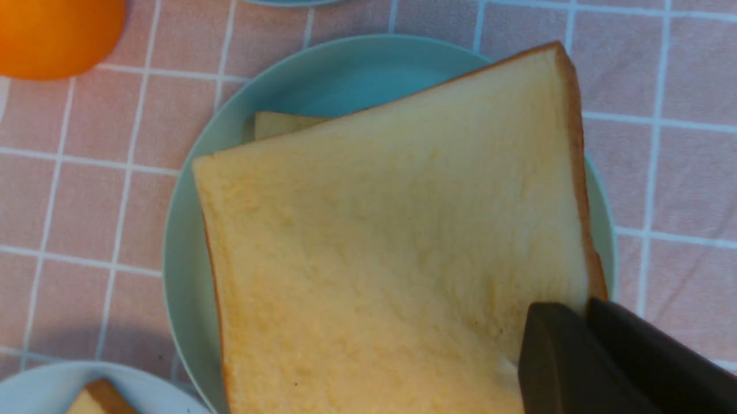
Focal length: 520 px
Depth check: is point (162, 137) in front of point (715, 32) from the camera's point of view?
no

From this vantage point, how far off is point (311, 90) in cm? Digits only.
26.0

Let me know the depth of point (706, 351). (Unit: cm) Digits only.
22.3

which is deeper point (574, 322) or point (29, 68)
point (29, 68)

